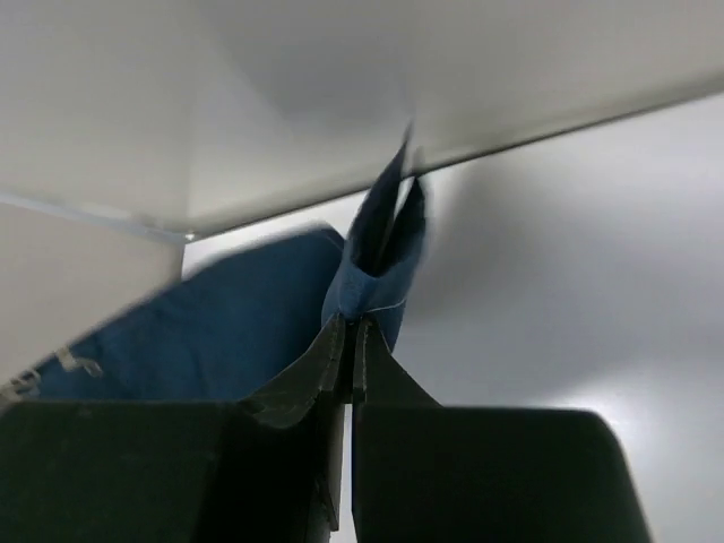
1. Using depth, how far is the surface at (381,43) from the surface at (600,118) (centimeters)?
23 centimeters
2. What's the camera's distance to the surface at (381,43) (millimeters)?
329 millimeters
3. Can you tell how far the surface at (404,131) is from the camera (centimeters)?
46 centimeters
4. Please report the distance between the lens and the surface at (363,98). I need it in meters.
0.40 meters
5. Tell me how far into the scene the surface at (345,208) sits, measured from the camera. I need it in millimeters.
607 millimeters
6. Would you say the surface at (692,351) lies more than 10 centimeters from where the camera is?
yes
